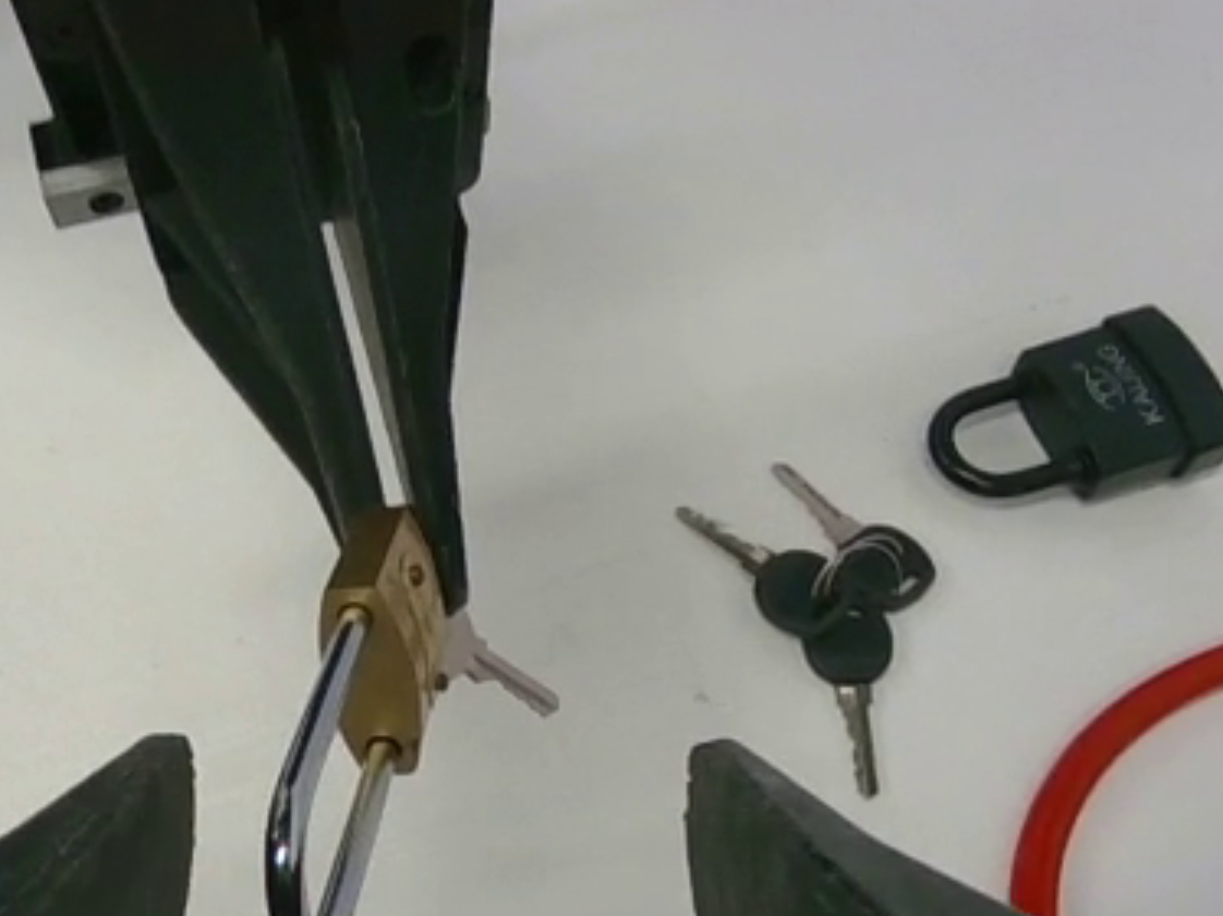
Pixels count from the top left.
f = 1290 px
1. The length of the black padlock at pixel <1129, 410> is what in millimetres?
About 88 millimeters.
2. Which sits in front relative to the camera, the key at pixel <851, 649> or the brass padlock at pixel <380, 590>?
The brass padlock.
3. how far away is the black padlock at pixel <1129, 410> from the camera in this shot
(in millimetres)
About 397 millimeters.
